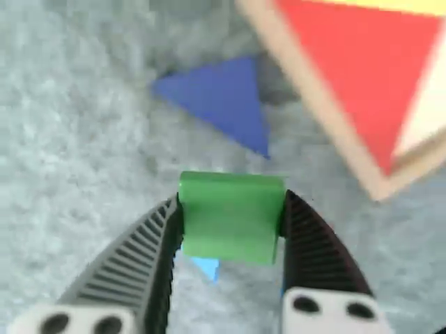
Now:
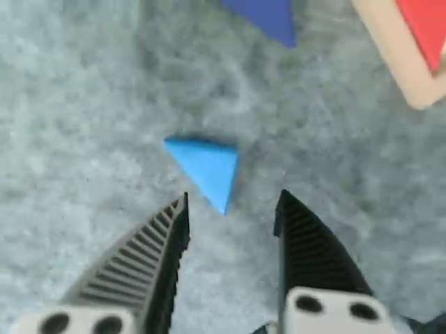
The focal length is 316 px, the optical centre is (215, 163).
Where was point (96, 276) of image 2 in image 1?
on the gripper
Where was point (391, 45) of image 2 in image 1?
[351, 154]
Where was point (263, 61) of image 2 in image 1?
[246, 164]
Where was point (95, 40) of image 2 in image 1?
[105, 151]
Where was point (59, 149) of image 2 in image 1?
[74, 231]
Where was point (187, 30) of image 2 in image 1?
[181, 143]
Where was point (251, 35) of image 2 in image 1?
[235, 146]
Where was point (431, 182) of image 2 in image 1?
[391, 249]
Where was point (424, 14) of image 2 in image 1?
[378, 130]
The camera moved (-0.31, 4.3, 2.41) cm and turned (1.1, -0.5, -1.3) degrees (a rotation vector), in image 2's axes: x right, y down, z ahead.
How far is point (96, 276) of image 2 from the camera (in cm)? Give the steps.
Match in image 1: it moves with the camera, so can't triangulate
Depth ≈ 8.3 cm
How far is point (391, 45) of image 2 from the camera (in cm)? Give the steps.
Match in image 1: (351, 154)
Lens distortion: small
Corrected for the turn = (351, 154) rotated by (-1.1, 0.5, 1.3) degrees = (354, 163)
Shift in y = 163 - 45 = 118 px
Pixels from centre = 163 - 163 = 0 px
Depth = (focal length * move down - pixels from centre * move ahead) / shift = (316 * 4.3 - 0 * 2.41) / 118 = (1358.8 - 0) / 118 = 1358.8 / 118 = 11.5 cm
